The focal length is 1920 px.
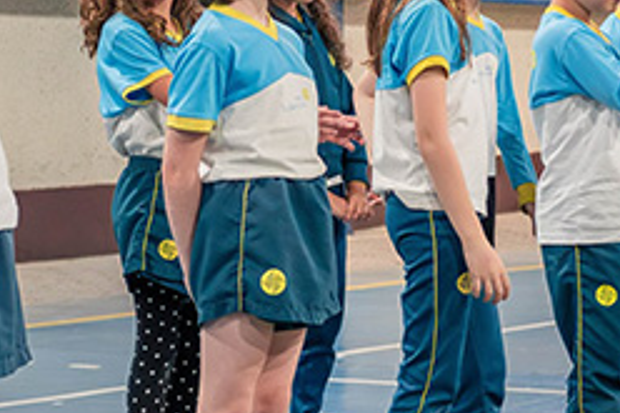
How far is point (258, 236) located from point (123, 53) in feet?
4.33

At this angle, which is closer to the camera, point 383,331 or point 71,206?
point 383,331

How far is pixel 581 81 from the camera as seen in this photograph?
4861mm

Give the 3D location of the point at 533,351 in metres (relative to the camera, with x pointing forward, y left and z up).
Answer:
(8.49, -0.99, -0.64)

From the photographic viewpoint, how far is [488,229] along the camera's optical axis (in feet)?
16.4

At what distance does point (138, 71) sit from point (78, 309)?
17.2ft

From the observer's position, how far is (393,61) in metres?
4.41

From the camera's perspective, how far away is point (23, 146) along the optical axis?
38.4 ft

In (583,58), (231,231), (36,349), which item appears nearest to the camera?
(231,231)

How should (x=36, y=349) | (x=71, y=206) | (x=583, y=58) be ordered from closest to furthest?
(x=583, y=58)
(x=36, y=349)
(x=71, y=206)

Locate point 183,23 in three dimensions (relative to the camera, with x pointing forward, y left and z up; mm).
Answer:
(5337, 352, 509)

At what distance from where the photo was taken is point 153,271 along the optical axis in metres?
5.13

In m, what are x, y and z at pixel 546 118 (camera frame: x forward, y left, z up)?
(5.03, -0.62, 0.23)

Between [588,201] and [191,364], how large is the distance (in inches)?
47.2

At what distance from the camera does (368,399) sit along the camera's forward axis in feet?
23.8

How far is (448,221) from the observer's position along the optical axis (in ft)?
14.4

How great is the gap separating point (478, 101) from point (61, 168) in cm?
770

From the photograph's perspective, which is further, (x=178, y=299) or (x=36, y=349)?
(x=36, y=349)

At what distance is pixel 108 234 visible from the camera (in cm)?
1224

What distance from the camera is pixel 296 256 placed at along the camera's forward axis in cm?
402

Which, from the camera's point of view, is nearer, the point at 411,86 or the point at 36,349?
the point at 411,86

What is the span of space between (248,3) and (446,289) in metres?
0.82

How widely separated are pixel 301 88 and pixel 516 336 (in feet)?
16.6
